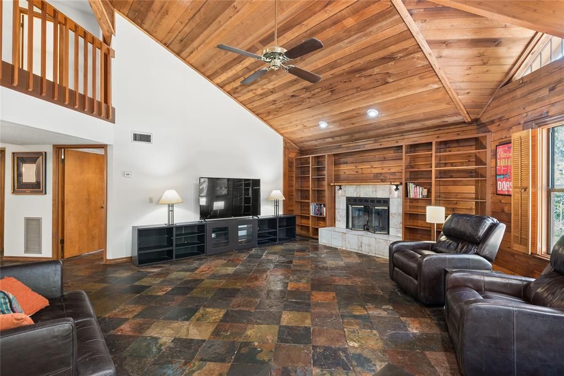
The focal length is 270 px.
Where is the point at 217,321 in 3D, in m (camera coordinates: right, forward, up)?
(-0.63, 2.62, -1.31)

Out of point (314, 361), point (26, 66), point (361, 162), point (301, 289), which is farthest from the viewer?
point (361, 162)

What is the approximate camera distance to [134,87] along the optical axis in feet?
15.7

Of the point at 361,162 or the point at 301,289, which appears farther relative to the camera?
the point at 361,162

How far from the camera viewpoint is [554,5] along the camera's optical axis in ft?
6.04

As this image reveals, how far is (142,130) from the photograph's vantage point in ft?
16.1

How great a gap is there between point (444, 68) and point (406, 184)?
2224 millimetres

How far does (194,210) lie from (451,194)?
4.92 m

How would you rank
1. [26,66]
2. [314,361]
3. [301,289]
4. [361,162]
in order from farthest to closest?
1. [361,162]
2. [26,66]
3. [301,289]
4. [314,361]

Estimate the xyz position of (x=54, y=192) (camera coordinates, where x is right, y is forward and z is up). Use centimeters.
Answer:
(-398, 466, -9)

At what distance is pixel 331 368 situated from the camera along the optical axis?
6.37ft

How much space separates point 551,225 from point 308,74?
352cm

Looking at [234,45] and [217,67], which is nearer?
[234,45]

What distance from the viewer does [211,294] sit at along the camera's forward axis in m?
3.30

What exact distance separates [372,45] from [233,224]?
4.07m

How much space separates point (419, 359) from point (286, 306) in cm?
137

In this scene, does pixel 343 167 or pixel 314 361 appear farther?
pixel 343 167

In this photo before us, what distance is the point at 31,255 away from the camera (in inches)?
183

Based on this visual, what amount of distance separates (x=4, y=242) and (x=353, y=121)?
675cm

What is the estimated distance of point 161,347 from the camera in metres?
2.17

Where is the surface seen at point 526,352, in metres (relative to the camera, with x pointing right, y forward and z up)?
(1.53, 1.67, -1.03)

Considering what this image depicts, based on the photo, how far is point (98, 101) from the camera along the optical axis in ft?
14.2

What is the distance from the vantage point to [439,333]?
2416mm
